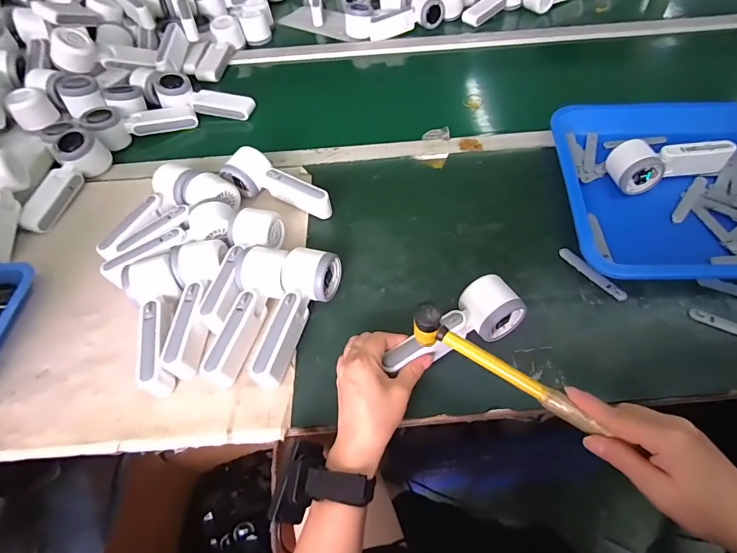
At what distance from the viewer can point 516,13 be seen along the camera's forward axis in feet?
3.087

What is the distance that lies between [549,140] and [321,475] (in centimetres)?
55.3

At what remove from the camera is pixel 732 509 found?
0.853ft

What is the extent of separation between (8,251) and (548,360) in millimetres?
723

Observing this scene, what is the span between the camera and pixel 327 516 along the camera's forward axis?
35.3 centimetres

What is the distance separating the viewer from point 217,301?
1.606ft

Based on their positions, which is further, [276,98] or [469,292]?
[276,98]

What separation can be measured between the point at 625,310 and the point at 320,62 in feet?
2.666

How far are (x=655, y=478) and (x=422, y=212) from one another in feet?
1.318

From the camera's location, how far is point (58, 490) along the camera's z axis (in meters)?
0.602

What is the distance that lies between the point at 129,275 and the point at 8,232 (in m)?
0.259

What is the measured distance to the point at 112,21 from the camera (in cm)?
86.2

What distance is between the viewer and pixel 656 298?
18.36 inches

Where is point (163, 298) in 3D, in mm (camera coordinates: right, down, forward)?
(-236, 25, 510)

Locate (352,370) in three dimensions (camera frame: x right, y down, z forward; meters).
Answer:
(-0.013, 0.087, 0.388)

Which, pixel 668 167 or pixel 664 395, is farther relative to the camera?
pixel 668 167

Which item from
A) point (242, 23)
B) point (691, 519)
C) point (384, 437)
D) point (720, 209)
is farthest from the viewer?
point (242, 23)

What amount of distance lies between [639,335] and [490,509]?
0.725m

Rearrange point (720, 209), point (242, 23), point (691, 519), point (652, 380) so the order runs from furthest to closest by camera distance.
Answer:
point (242, 23) > point (720, 209) > point (652, 380) > point (691, 519)

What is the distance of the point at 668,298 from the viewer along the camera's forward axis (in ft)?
1.521

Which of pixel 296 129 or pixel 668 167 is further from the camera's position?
pixel 296 129

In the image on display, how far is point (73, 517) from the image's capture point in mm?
608

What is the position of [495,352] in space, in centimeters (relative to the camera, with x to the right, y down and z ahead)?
(14.5, 8.5, 45.9)
